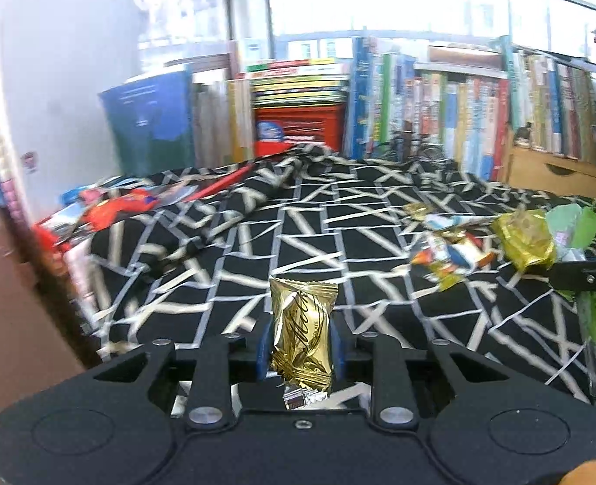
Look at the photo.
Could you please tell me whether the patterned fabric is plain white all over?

No, it isn't.

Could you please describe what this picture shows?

A dark gripper holds a shiny gold-wrapped item above a black cloth with pale criss-crossing lines, with more wrappers to the right and rows of books in front of a bright window behind.

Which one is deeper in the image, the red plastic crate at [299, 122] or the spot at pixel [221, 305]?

The red plastic crate at [299, 122]

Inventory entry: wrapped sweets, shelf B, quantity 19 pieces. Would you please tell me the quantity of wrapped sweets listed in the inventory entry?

19 pieces.

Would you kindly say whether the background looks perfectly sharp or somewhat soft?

Somewhat soft and blurry.

